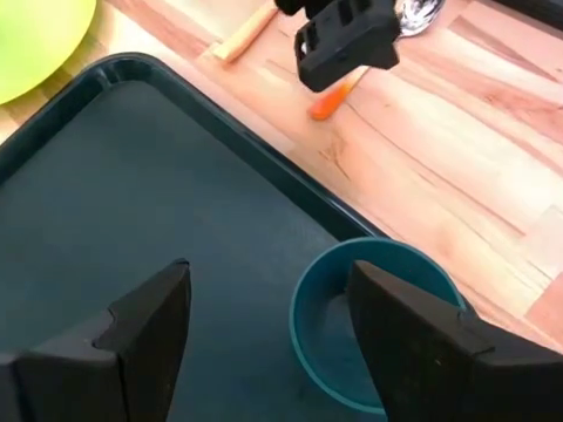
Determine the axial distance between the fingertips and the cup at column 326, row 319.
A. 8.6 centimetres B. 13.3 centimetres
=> B
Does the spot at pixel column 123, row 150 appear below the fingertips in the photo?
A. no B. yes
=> A
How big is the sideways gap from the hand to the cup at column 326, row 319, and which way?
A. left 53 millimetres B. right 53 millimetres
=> B
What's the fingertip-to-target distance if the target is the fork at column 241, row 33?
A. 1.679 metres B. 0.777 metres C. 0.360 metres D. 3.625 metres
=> C
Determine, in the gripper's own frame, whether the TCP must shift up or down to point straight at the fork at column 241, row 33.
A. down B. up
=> B
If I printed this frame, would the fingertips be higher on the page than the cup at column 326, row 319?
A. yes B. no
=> A
